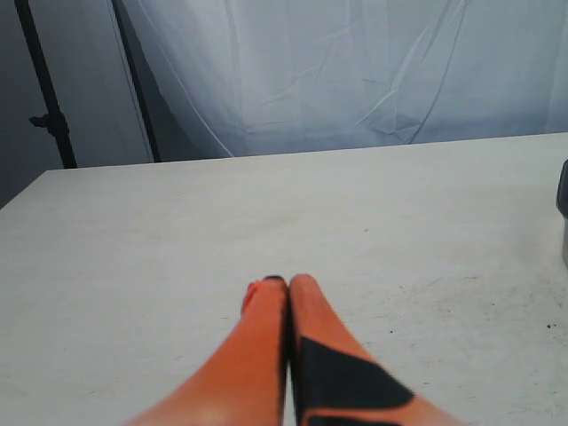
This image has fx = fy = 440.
[INFO] 3D dist pixel (310, 130) to pixel (416, 290): 0.397 m.
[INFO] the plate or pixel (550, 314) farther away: Can't see any plate.
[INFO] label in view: No.
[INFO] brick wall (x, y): Not in frame.
[INFO] closest between pixel (153, 154) and the dark stand pole: The dark stand pole.
[INFO] farther of pixel (69, 35) and pixel (343, 238): Pixel (69, 35).
